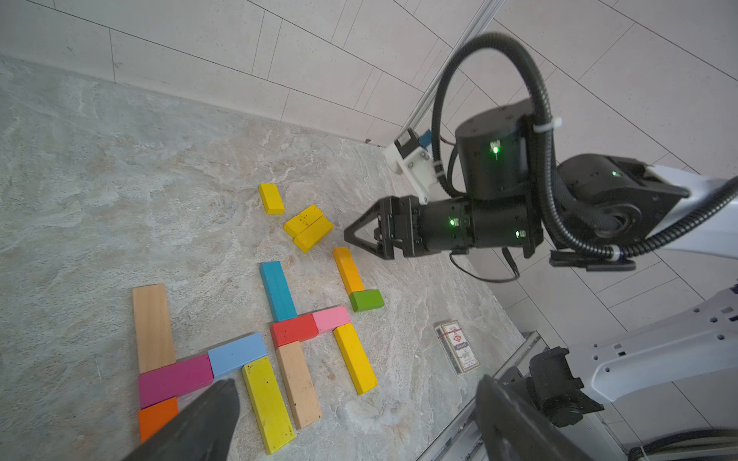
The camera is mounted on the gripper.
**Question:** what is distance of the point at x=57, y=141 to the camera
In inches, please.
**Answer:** 13.3

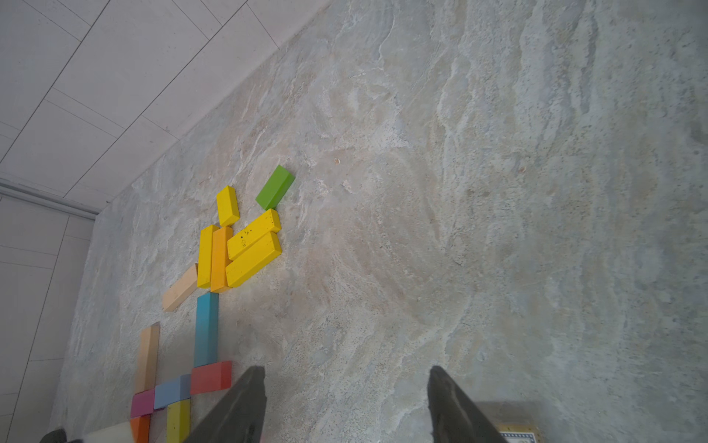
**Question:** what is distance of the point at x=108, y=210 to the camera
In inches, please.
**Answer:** 26.6

